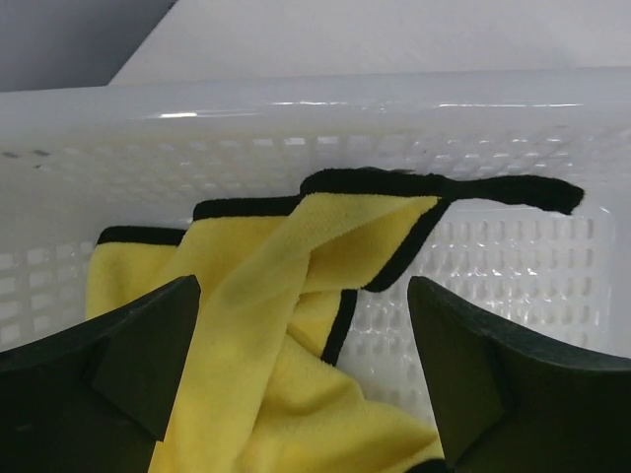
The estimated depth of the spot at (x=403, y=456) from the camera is 19.2 cm.
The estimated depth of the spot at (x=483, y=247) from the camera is 19.2 cm.
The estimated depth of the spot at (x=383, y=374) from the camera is 20.4 cm.
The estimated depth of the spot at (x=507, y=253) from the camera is 19.2 cm.
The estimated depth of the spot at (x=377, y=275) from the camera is 17.6 cm.
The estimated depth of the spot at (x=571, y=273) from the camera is 19.2 cm.
